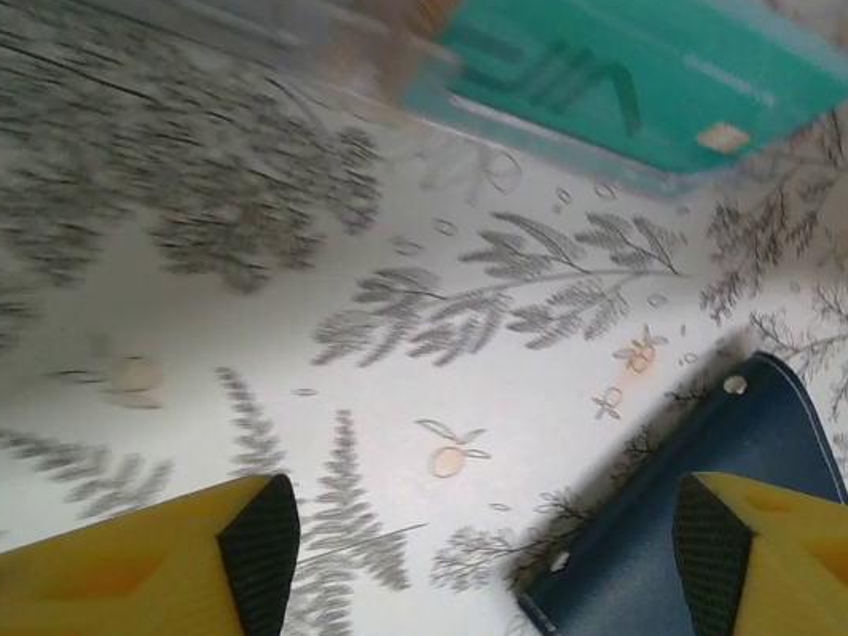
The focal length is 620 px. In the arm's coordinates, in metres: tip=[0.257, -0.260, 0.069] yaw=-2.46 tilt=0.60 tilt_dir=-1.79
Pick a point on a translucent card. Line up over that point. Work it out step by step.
Translucent card: pixel (644, 51)
Where the gripper would land: (368, 406)
Error right in the image: about 0.045 m
Error up in the image: about 0.074 m
Image right, in the arm's axes = (cos(yaw), sin(yaw)) = (cos(-2.46), sin(-2.46)) = (-0.777, -0.630)
Image up, in the arm's axes = (-sin(yaw), cos(yaw)) = (0.630, -0.777)
Move = error right * image right + error up * image up = 0.045 * (-0.777, -0.630) + 0.074 * (0.630, -0.777) = (0.012, -0.086) m
Goal = tip + move = (0.257, -0.260) + (0.012, -0.086) = (0.269, -0.346) m
Distance to move = sqrt(0.012^2 + (-0.086)^2) = 0.087 m
Lined up before the move (within 0.02 m)? 0.087 >= 0.02, so no
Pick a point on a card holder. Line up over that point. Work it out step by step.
Card holder: pixel (636, 555)
Where the gripper would land: (368, 406)
Error right in the image: about 0.069 m
Error up in the image: about -0.048 m
Image right, in the arm's axes = (cos(yaw), sin(yaw)) = (cos(-2.46), sin(-2.46)) = (-0.777, -0.630)
Image up, in the arm's axes = (-sin(yaw), cos(yaw)) = (0.630, -0.777)
Move = error right * image right + error up * image up = 0.069 * (-0.777, -0.630) + (-0.048) * (0.630, -0.777) = (-0.084, -0.006) m
Goal = tip + move = (0.257, -0.260) + (-0.084, -0.006) = (0.173, -0.266) m
Distance to move = sqrt((-0.084)^2 + (-0.006)^2) = 0.084 m
Lined up before the move (within 0.02 m)? 0.084 >= 0.02, so no
